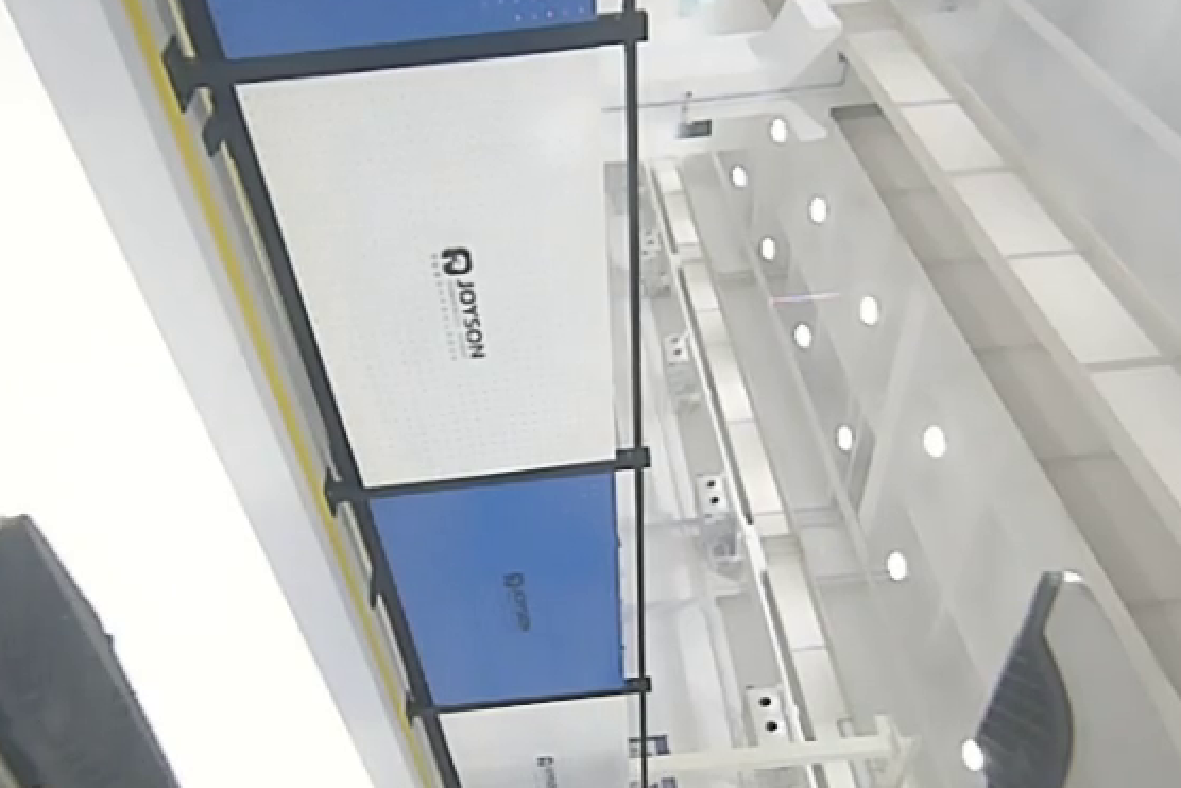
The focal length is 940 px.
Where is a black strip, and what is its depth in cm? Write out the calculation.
Pixel: (600, 32)
Edges: (191, 79), (647, 25)
Size in pixels = √((647 − 191)² + (79 − 25)²) = 459 px
Actual size ≈ 107.2 cm
Depth = focal length × actual size ÷ size in pixels = 940 × 107.2 ÷ 459 = 219.5 cm
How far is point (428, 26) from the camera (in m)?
2.17
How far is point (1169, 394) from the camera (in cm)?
437.6
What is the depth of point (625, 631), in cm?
356.7
